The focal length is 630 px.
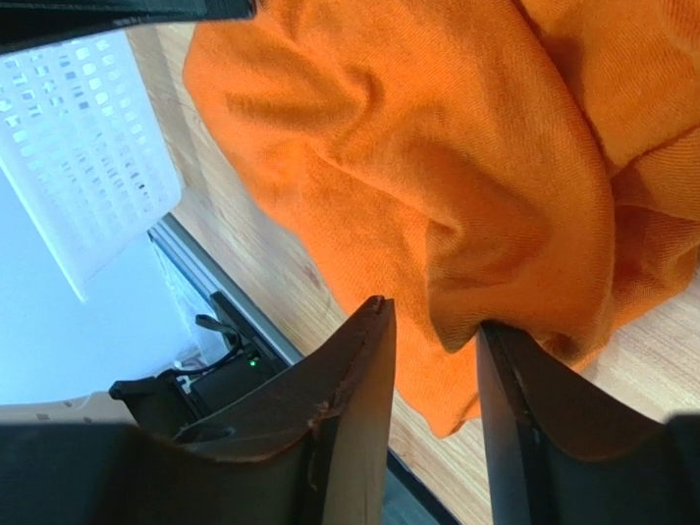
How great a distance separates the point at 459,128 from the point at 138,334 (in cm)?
79.0

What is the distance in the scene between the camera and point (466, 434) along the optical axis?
0.30 m

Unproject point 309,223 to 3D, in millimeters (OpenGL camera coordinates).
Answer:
(-12, 13, -215)

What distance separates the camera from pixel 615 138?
0.12 m

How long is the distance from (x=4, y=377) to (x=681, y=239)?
0.82 metres

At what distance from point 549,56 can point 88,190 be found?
0.40 m

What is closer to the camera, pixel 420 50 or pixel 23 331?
pixel 420 50

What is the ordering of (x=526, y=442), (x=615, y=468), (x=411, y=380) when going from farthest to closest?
1. (x=411, y=380)
2. (x=526, y=442)
3. (x=615, y=468)

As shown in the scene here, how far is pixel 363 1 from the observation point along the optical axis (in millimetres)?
145

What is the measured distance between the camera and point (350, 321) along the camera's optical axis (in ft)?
0.42

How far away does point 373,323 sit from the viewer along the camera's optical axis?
0.418 feet

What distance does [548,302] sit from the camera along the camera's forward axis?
0.425ft

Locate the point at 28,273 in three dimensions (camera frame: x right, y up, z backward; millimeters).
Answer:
(-345, -11, -740)

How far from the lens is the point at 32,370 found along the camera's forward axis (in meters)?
0.81

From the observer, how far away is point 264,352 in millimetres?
552

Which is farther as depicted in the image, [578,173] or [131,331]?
[131,331]

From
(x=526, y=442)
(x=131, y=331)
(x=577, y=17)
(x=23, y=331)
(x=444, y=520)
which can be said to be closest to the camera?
(x=526, y=442)

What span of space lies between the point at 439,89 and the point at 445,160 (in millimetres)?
16

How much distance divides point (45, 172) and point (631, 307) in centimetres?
39.3

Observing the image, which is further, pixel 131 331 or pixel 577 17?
pixel 131 331

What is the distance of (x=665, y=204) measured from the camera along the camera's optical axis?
113 millimetres

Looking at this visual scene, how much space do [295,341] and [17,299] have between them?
0.41m

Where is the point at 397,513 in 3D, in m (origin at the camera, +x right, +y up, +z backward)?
(0.036, -0.184, -0.471)
